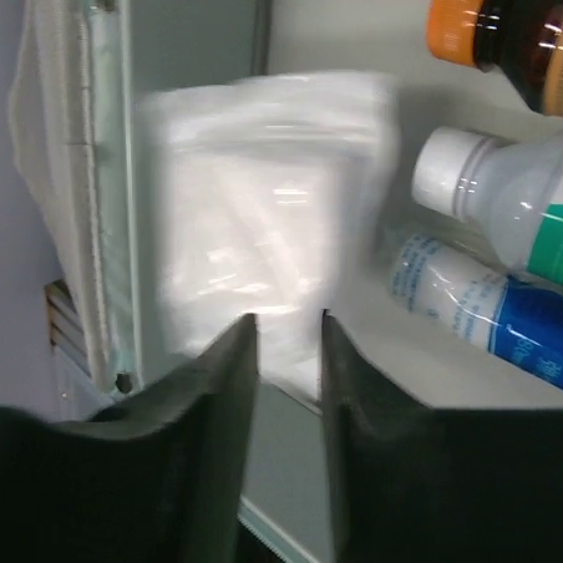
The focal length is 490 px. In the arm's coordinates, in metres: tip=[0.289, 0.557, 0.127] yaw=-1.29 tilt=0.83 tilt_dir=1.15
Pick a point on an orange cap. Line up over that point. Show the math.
Orange cap: pixel (461, 13)
Spot straight below the gripper: (393, 265)
Error right in the image: about 0.023 m
Error up in the image: about 0.087 m
Image right, in the arm's axes = (cos(yaw), sin(yaw)) = (cos(-1.29), sin(-1.29)) = (0.277, -0.961)
Image up, in the arm's axes = (-sin(yaw), cos(yaw)) = (0.961, 0.277)
Move = error right * image right + error up * image up = 0.023 * (0.277, -0.961) + 0.087 * (0.961, 0.277) = (0.090, 0.002) m
New position = tip + move = (0.289, 0.557) + (0.090, 0.002) = (0.379, 0.559) m
Length of the move = sqrt(0.090^2 + 0.002^2) = 0.090 m
Lined up to begin with (within 0.02 m)? 0.090 >= 0.02, so no
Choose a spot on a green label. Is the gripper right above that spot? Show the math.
Green label: pixel (558, 214)
Spot straight below the gripper: (393, 265)
Error right in the image: about 0.059 m
Error up in the image: about 0.035 m
Image right, in the arm's axes = (cos(yaw), sin(yaw)) = (cos(-1.29), sin(-1.29)) = (0.277, -0.961)
Image up, in the arm's axes = (-sin(yaw), cos(yaw)) = (0.961, 0.277)
Move = error right * image right + error up * image up = 0.059 * (0.277, -0.961) + 0.035 * (0.961, 0.277) = (0.050, -0.047) m
New position = tip + move = (0.289, 0.557) + (0.050, -0.047) = (0.339, 0.510) m
Length of the move = sqrt(0.050^2 + (-0.047)^2) = 0.069 m
Lined up (within 0.02 m)? 0.069 >= 0.02, so no
